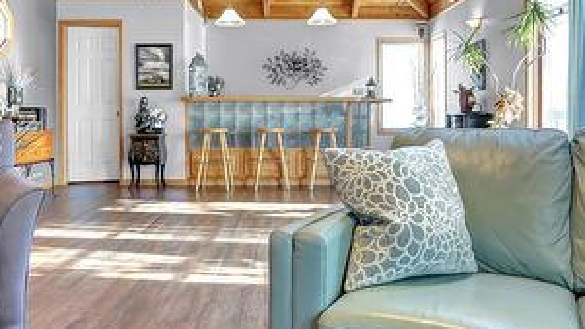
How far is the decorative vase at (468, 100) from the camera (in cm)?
637.1
